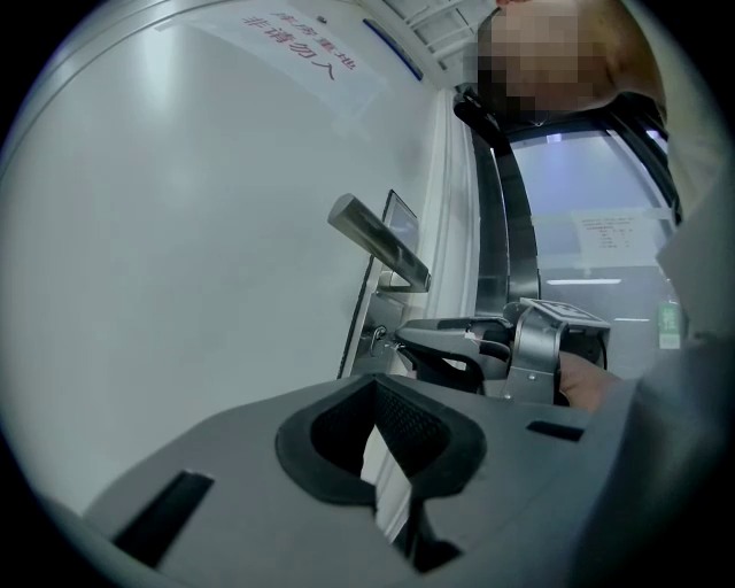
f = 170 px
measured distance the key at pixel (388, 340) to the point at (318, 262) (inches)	5
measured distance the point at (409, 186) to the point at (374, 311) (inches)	9
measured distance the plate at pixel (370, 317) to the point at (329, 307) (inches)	2
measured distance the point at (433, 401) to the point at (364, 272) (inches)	6
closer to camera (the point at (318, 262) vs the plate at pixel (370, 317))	point at (318, 262)
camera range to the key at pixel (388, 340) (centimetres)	21
